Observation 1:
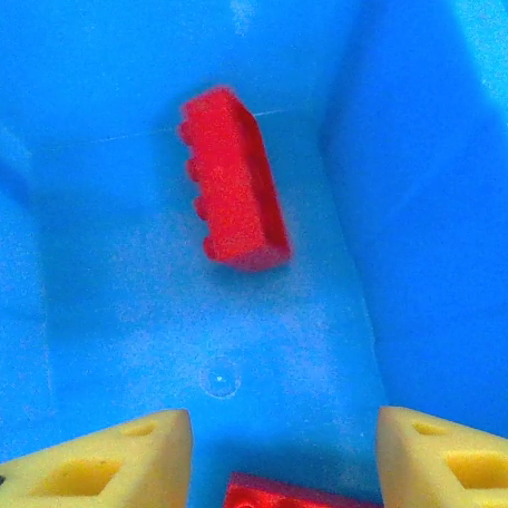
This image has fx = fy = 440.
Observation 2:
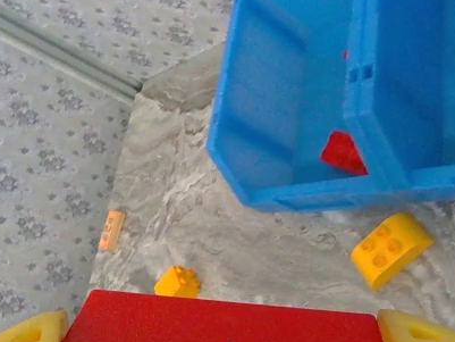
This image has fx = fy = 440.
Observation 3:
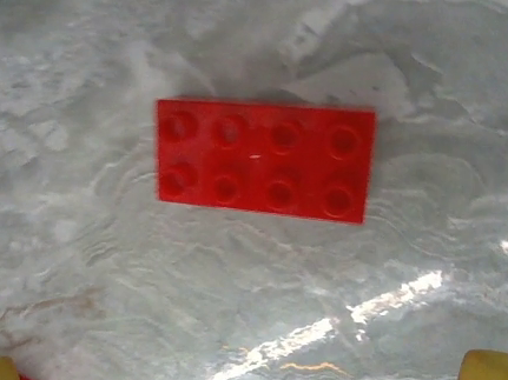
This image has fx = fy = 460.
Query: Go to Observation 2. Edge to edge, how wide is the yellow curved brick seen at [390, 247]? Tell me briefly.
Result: About 0.036 m.
